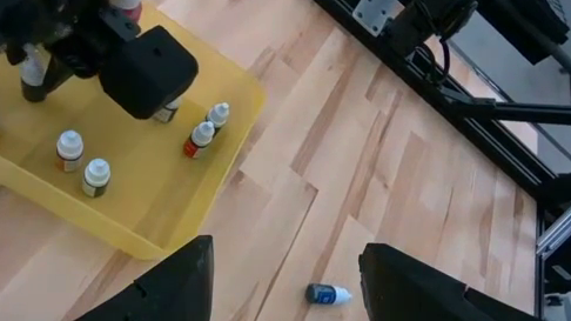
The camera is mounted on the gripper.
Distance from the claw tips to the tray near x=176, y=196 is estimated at 24.8 centimeters.
